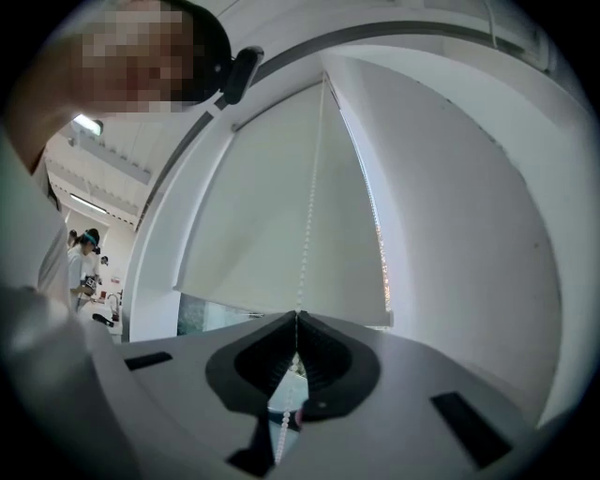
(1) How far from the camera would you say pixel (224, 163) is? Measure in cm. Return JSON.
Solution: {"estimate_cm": 65.1}
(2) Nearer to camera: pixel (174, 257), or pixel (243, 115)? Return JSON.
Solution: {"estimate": "pixel (174, 257)"}
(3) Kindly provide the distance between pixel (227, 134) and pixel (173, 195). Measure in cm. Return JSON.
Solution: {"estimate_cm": 60.1}
